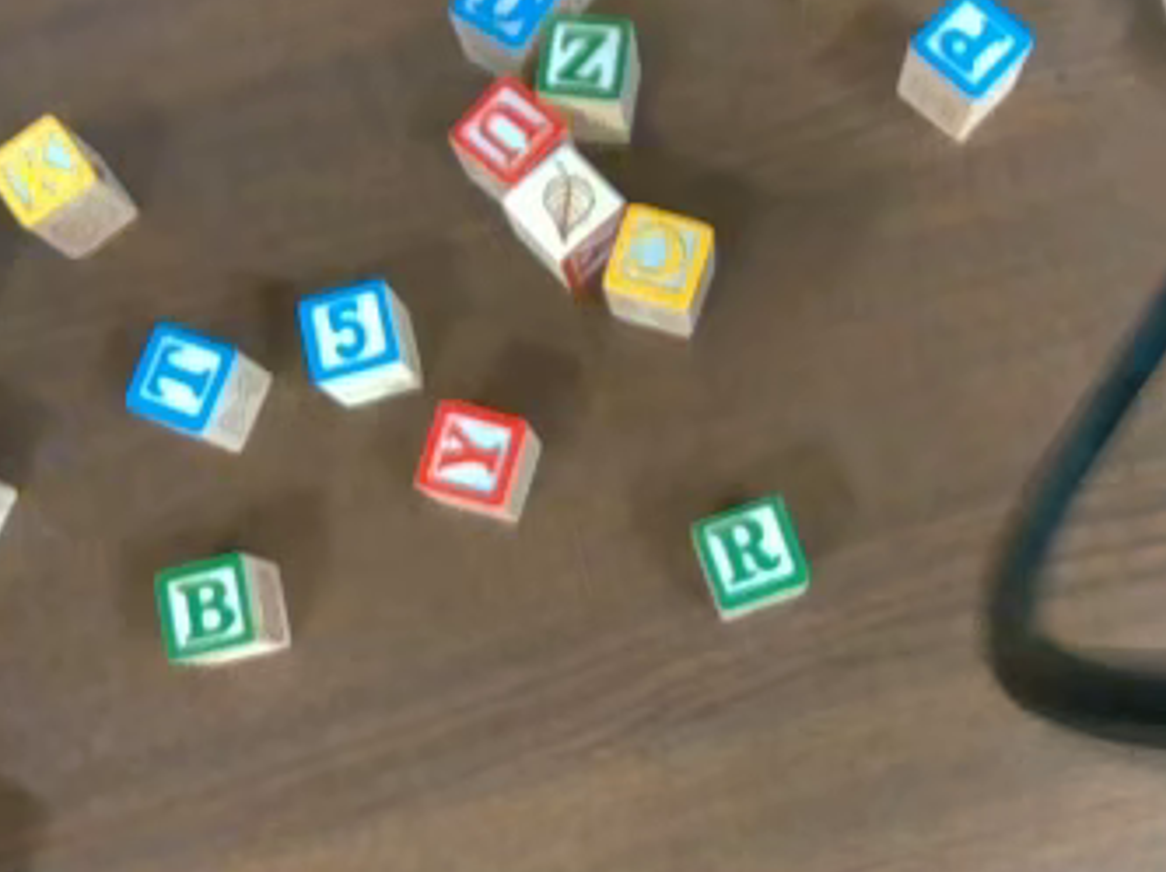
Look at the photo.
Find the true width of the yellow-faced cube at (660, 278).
33 millimeters.
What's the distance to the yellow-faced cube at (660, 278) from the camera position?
371 millimeters.
